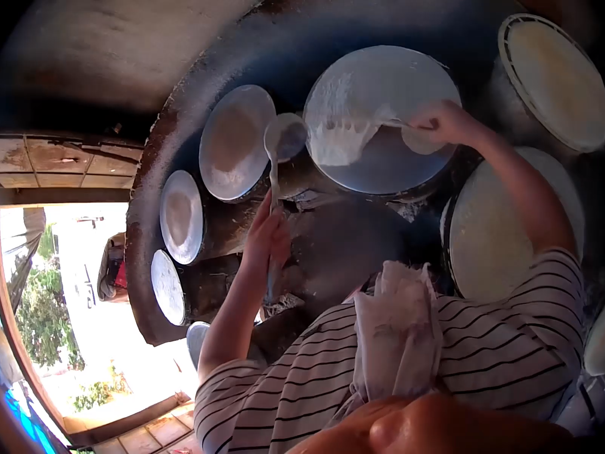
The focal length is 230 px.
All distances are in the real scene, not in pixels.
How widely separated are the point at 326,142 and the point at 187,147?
75.5 centimetres

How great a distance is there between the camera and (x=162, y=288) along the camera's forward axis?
0.984 meters

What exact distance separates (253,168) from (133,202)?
29.50 inches

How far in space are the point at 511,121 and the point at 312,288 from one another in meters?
1.511

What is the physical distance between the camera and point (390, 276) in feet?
1.014

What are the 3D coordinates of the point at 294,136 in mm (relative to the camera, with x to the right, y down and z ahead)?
(-17, -181, 444)

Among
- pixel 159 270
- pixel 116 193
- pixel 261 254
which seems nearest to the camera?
pixel 261 254

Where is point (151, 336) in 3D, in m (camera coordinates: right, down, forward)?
(-0.945, 0.688, 1.104)

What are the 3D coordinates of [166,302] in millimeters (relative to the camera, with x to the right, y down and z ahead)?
(-676, 375, 968)

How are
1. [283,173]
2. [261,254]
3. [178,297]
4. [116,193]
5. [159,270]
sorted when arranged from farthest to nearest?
[116,193]
[159,270]
[178,297]
[283,173]
[261,254]

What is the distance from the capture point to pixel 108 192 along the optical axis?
6.191 ft

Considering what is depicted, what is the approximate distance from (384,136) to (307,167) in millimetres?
352

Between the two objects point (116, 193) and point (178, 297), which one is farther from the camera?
point (116, 193)

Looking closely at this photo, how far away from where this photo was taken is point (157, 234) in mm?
1192

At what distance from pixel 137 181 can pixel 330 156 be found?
907mm

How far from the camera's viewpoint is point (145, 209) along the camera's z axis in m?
1.002

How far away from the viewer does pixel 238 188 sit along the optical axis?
65.8 centimetres

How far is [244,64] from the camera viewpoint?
688 mm

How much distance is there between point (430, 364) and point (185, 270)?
958 millimetres

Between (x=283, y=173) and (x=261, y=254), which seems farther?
(x=283, y=173)

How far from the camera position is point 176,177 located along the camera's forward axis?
81.6 cm

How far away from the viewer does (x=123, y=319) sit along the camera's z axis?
50.00 inches

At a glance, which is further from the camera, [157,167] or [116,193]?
[116,193]
